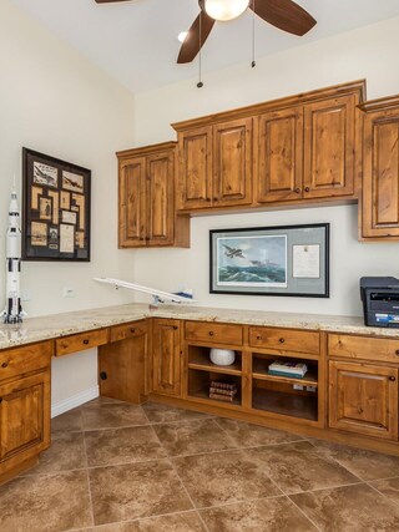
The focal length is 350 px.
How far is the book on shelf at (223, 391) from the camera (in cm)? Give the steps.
Edges: (208, 391), (238, 391)
Actual size ~ 26.5 cm
Size in the image = 238 - 208 = 30 px
Distance from the camera = focal length * actual size / size in the image = 350 * 26.5 / 30 = 309.2 cm
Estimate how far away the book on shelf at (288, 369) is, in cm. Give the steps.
Edges: (267, 367), (307, 371)
Actual size ~ 32.7 cm
Size in the image = sqrt((307 - 267)**2 + (371 - 367)**2) = 40 px
Distance from the camera = focal length * actual size / size in the image = 350 * 32.7 / 40 = 286.1 cm
